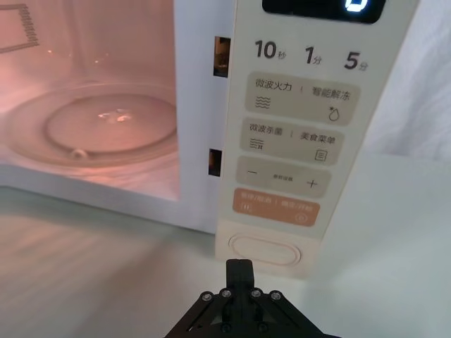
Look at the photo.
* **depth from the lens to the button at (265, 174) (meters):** 0.18
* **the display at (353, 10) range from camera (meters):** 0.12
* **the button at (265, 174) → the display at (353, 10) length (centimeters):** 10
